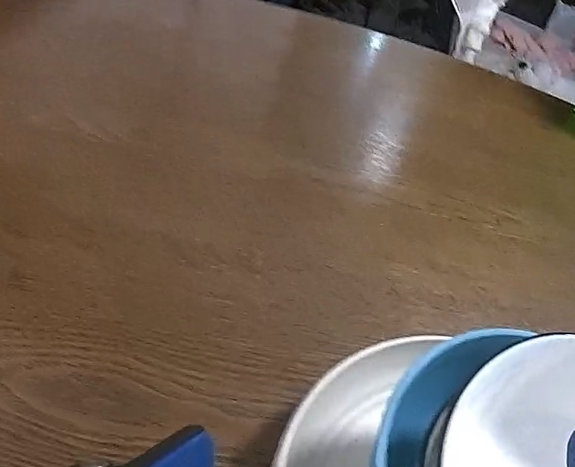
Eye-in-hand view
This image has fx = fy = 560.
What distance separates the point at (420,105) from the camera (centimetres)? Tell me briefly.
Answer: I'd estimate 56.0cm.
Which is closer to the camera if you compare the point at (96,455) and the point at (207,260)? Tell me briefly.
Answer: The nearer one is the point at (96,455).
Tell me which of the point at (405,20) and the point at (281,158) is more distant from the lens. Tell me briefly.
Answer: The point at (405,20).
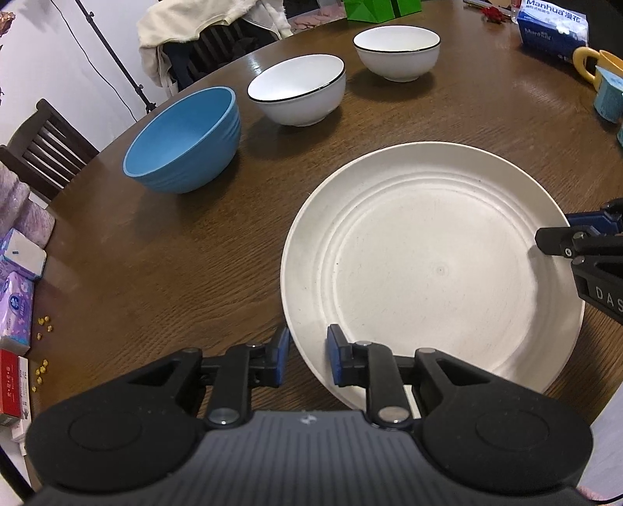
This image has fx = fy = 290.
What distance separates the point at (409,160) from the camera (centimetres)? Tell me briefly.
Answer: I'd estimate 19.9cm.
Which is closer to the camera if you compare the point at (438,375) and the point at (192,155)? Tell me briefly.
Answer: The nearer one is the point at (438,375).
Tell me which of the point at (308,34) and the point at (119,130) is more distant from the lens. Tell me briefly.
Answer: The point at (119,130).
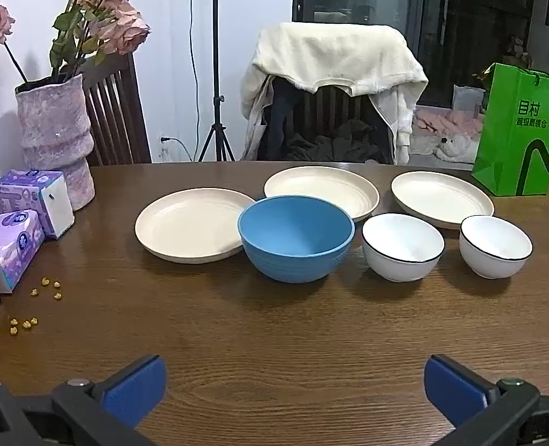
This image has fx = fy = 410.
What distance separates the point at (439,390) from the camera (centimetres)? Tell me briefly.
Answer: I'd estimate 11.8cm.
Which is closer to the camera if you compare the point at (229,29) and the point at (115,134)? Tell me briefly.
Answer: The nearer one is the point at (115,134).
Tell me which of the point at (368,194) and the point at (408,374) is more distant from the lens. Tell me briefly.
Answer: The point at (368,194).
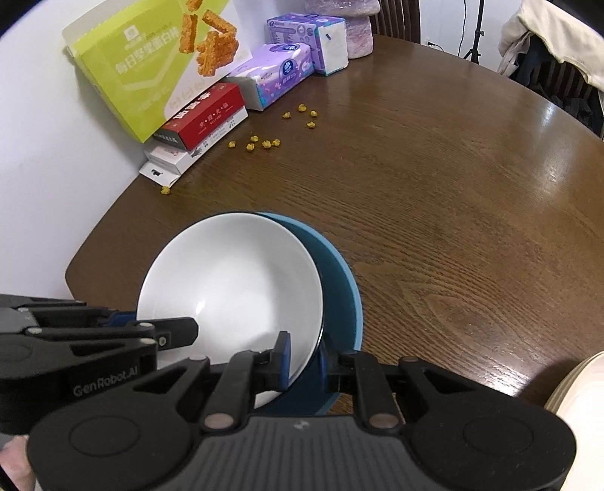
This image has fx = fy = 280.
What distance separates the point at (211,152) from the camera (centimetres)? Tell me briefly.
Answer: I'd estimate 33.1cm.
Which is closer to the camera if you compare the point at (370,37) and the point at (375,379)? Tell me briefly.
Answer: The nearer one is the point at (375,379).
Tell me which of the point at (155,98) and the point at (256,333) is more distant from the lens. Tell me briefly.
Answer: The point at (155,98).
